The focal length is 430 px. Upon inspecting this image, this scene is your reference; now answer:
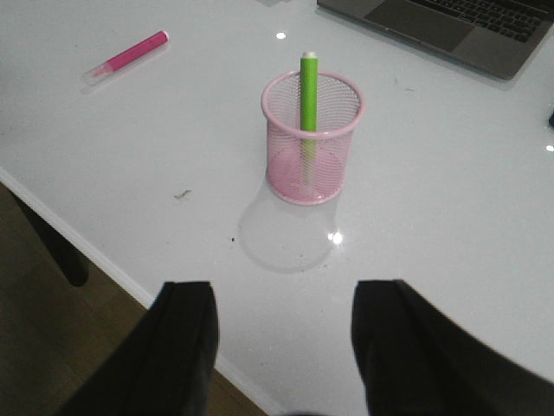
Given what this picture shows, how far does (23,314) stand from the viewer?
1.182m

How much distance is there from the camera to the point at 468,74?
55.4 centimetres

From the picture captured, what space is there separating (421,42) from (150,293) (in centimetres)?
47.6

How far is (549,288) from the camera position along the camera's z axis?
371 mm

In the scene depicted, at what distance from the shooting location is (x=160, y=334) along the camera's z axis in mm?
91

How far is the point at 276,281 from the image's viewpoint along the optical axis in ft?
1.219

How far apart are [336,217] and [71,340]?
100.6cm

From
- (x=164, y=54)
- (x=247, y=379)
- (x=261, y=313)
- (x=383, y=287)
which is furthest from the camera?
(x=164, y=54)

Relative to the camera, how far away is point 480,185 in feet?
1.446

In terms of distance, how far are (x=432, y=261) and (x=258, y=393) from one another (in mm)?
190

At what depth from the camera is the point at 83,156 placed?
46.0 centimetres

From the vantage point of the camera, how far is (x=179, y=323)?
9.4cm

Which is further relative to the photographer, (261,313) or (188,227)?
(188,227)

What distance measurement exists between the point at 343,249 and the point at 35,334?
3.535ft

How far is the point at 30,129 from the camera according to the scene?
0.484m

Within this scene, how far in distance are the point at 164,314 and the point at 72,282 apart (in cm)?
126.5

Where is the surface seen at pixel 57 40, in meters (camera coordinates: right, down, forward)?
(-0.299, -0.217, 0.593)

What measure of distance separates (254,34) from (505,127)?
350 millimetres

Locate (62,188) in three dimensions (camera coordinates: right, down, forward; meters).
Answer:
(-0.213, -0.009, 0.433)

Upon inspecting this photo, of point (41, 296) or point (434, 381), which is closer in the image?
point (434, 381)

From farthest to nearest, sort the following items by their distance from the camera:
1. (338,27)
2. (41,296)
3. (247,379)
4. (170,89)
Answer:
(41,296) → (338,27) → (170,89) → (247,379)

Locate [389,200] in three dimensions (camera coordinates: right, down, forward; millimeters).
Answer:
(116, 3, 427)

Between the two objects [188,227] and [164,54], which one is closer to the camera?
[188,227]
